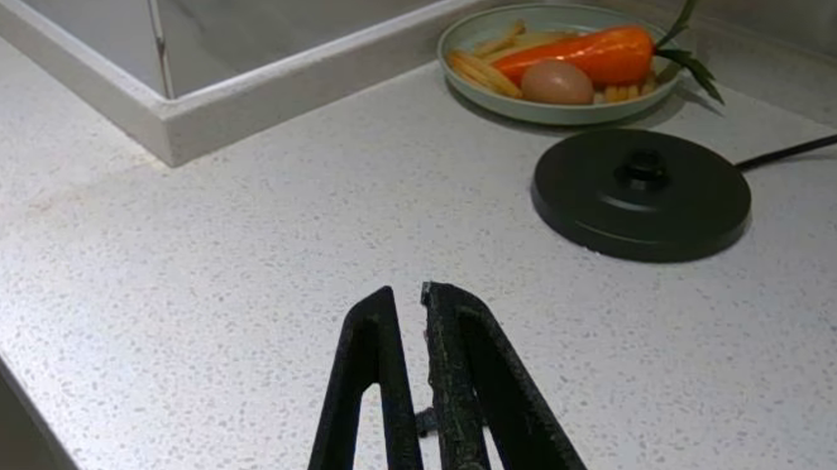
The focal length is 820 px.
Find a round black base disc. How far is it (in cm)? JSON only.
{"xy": [641, 196], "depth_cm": 53.3}
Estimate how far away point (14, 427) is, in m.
0.68
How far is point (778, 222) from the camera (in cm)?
53.7
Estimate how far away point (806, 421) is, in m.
0.41
